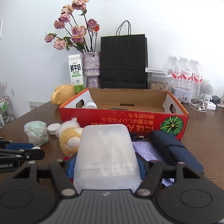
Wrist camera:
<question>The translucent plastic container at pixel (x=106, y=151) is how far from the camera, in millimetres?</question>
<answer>114</answer>
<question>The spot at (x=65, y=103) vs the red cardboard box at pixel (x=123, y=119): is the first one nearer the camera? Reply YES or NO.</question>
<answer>NO</answer>
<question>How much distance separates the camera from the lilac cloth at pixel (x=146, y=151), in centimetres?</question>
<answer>23.1</answer>
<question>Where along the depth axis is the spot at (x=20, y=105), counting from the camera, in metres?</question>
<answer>1.332</answer>
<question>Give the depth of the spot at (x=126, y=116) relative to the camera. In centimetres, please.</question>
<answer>28.9</answer>
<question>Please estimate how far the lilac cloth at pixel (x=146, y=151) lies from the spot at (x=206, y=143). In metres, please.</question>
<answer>0.190</answer>
